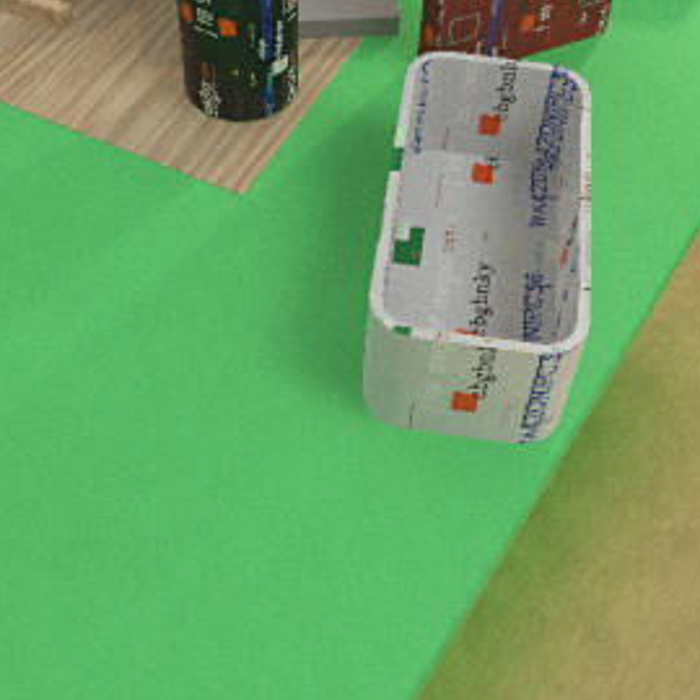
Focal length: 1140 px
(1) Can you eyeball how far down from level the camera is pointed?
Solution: 54°
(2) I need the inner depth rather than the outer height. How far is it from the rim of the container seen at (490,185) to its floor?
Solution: 6.6 centimetres
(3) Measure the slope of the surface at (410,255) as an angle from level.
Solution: 0°
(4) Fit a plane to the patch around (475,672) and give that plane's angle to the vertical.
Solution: 90°
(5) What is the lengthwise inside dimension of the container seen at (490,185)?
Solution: 17.7 centimetres
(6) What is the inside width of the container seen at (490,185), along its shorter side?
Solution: 8.5 centimetres
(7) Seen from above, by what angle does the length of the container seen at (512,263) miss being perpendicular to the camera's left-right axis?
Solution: 5°
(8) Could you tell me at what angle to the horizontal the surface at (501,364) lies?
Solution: 90°
